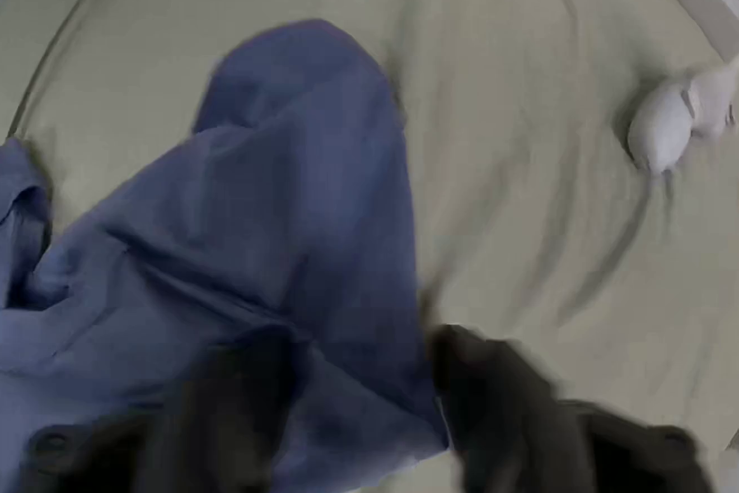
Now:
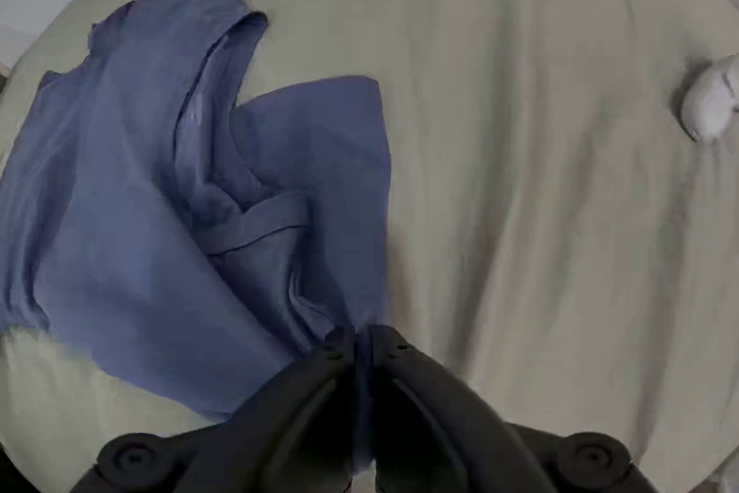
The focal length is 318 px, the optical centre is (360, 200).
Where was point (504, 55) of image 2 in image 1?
[395, 56]
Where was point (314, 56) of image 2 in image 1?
[167, 60]
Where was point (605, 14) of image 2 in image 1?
[539, 11]
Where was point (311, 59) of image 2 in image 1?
[163, 64]
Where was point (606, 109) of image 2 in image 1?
[528, 128]
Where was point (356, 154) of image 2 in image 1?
[183, 192]
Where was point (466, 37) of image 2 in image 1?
[349, 34]
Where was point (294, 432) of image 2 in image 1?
on the gripper
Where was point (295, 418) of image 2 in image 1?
on the gripper
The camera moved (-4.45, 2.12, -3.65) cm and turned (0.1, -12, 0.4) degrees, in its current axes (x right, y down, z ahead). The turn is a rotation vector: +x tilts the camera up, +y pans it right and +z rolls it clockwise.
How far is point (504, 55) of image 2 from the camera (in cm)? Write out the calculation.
Same point in image 1: (395, 56)
Lens distortion: too large to triangulate
Depth by eye ≈ 17.5 cm
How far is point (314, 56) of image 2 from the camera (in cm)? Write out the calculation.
Same point in image 1: (167, 60)
Lens distortion: too large to triangulate
Depth by eye ≈ 20.3 cm
